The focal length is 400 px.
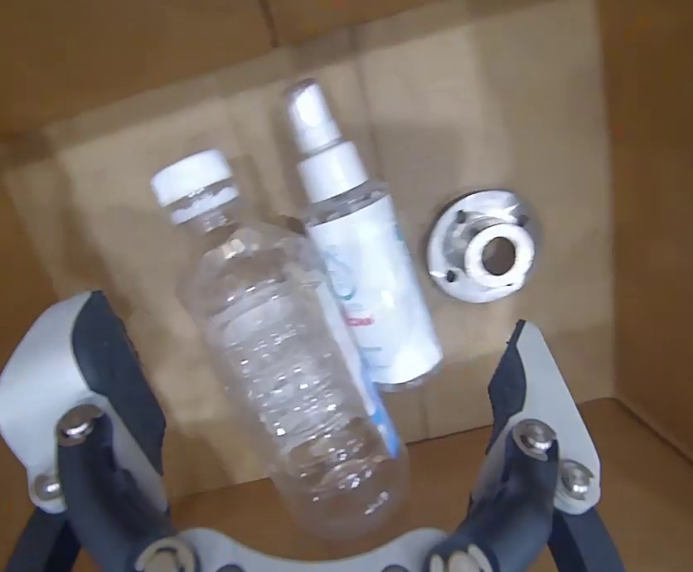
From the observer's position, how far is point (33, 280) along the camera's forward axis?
0.619ft

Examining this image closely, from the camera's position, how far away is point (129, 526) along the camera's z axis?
0.06 metres

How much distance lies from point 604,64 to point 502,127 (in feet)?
0.18

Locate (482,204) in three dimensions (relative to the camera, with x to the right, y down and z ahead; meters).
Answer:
(0.065, -0.039, 0.196)

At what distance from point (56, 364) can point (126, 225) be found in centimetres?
13.5

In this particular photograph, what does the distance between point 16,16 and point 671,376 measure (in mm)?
282

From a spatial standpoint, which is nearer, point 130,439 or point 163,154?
point 130,439

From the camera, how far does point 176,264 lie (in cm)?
19.8

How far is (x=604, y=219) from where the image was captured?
0.692ft

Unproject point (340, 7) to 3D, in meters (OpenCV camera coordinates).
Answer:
(-0.002, -0.108, 0.155)

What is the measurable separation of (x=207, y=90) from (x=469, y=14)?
0.397ft

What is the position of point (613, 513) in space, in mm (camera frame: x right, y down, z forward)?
(116, 98, 168)

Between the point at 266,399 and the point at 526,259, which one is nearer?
the point at 266,399

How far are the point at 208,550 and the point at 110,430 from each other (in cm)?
3.3

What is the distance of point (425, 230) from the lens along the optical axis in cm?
20.4

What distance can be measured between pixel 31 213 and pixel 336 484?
199 mm

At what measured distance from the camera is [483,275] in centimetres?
18.9

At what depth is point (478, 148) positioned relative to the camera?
0.20 meters

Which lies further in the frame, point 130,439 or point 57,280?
point 57,280

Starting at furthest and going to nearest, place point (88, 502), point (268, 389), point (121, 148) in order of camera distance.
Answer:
point (121, 148) → point (268, 389) → point (88, 502)

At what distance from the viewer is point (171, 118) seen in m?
0.18

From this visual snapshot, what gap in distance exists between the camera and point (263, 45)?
16.6cm

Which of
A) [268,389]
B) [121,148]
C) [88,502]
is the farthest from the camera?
[121,148]
